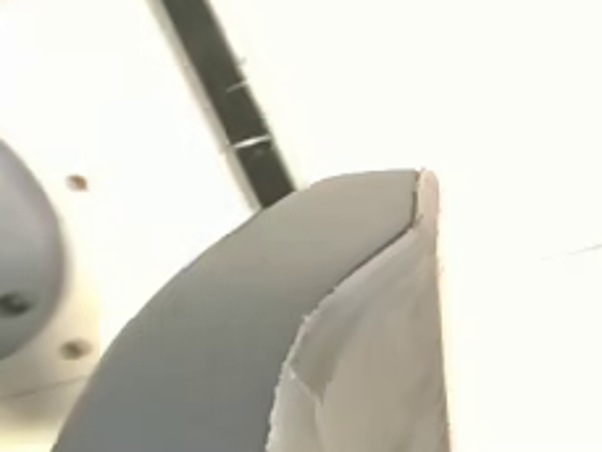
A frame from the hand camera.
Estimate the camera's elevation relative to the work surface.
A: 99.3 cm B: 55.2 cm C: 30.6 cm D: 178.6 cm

C

